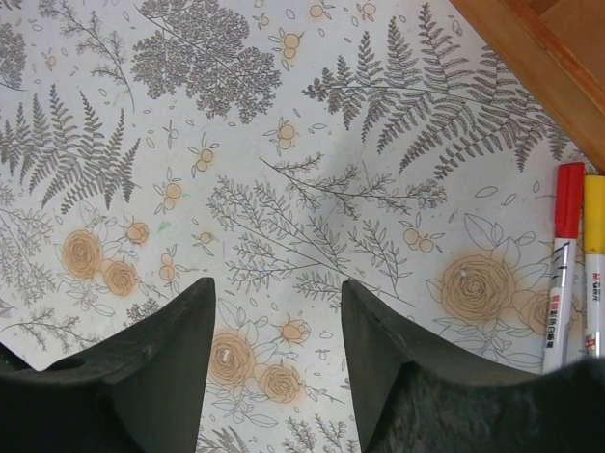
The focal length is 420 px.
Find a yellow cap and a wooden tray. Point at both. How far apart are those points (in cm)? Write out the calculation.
Yellow cap: pixel (598, 190), depth ≈ 21.7 cm
Wooden tray: pixel (592, 52), depth ≈ 22.2 cm
Difference in the image plane ≈ 7.5 cm
Depth difference = 22.2 − 21.7 = 0.5 cm
Total distance = √(difference in the image plane² + depth difference²) = √(7.5² + 0.5²) = 7.5 cm
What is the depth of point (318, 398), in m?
0.280
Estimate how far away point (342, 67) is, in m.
0.267
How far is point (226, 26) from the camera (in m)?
0.290
